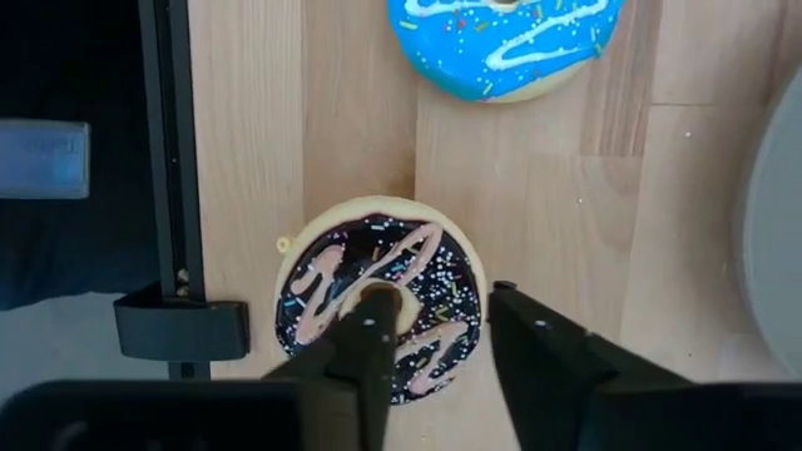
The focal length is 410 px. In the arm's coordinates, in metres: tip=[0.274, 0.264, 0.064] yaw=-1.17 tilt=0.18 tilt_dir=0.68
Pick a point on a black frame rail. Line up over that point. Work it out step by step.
Black frame rail: pixel (164, 188)
Spot straight below the gripper: (438, 259)
Error right in the picture ≈ -0.116 m
Error up in the picture ≈ 0.022 m
Picture right, in the arm's axes = (cos(yaw), sin(yaw)) = (cos(-1.17), sin(-1.17)) = (0.390, -0.921)
Picture up, in the arm's axes = (-sin(yaw), cos(yaw)) = (0.921, 0.390)
Move = error right · picture right + error up · picture up = -0.116 · (0.390, -0.921) + 0.022 · (0.921, 0.390) = (-0.025, 0.115) m
New position = tip + move = (0.274, 0.264) + (-0.025, 0.115) = (0.249, 0.379) m
Length of the move = √((-0.025)² + 0.115²) = 0.118 m
Lined up already (within 0.02 m)? 0.118 ≥ 0.02, so no
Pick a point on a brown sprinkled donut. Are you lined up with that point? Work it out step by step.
Brown sprinkled donut: pixel (441, 291)
Spot straight below the gripper: (438, 259)
Error right in the picture ≈ 0.002 m
Error up in the picture ≈ -0.012 m
Picture right, in the arm's axes = (cos(yaw), sin(yaw)) = (cos(-1.17), sin(-1.17)) = (0.390, -0.921)
Picture up, in the arm's axes = (-sin(yaw), cos(yaw)) = (0.921, 0.390)
Move = error right · picture right + error up · picture up = 0.002 · (0.390, -0.921) + (-0.012) · (0.921, 0.390) = (-0.010, -0.007) m
New position = tip + move = (0.274, 0.264) + (-0.010, -0.007) = (0.264, 0.257) m
Length of the move = √((-0.010)² + (-0.007)²) = 0.012 m
Lined up (within 0.02 m)? 0.012 < 0.02, so yes
